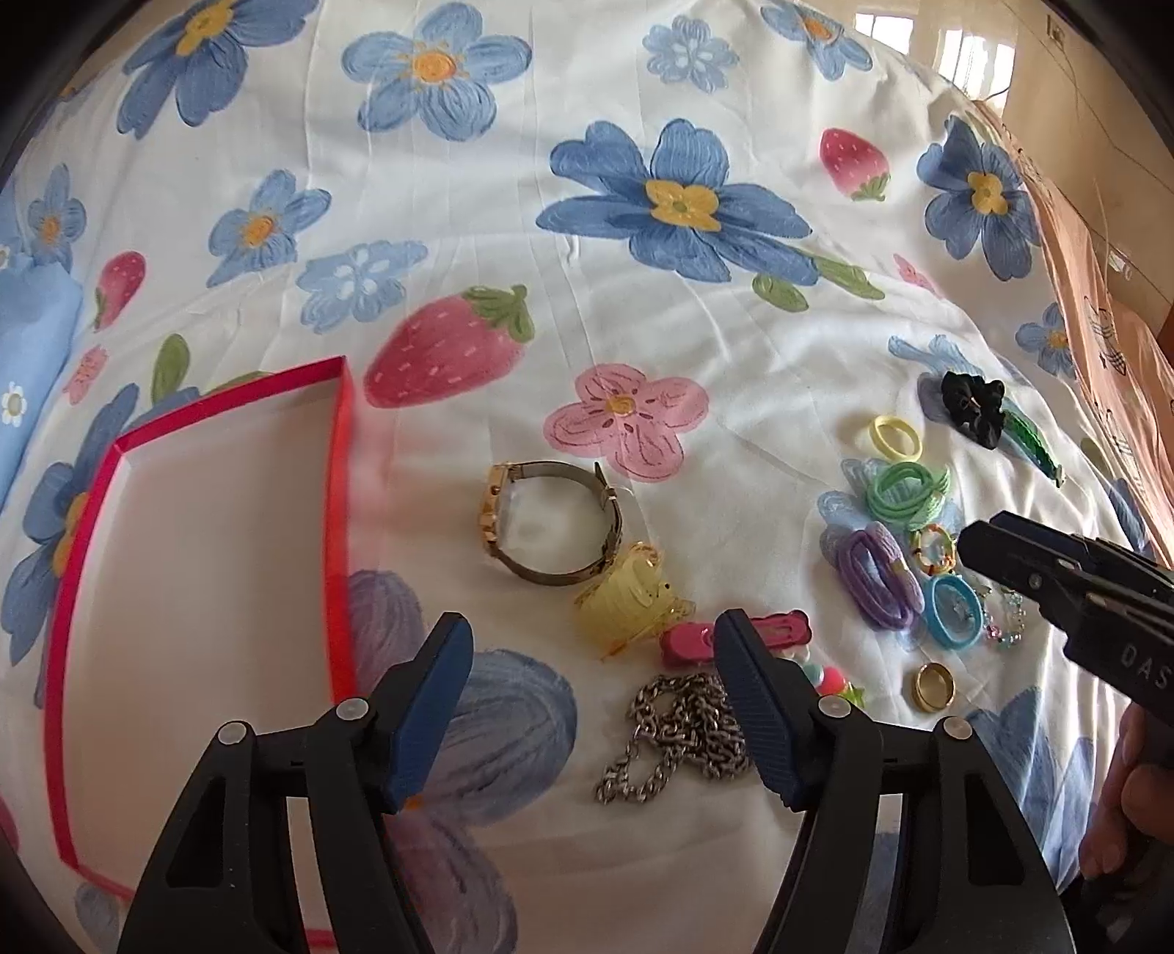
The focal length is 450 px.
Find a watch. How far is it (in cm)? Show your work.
Pixel: (503, 475)
Opposite edges: (479, 523), (621, 523)
Size in the image = 621 - 479 = 142 px
True size ≈ 5.9 cm
Depth = focal length × true size / size in the image = 450 × 5.9 / 142 = 18.7 cm
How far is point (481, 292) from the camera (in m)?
0.290
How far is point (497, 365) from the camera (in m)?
0.255
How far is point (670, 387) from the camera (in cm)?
23.9
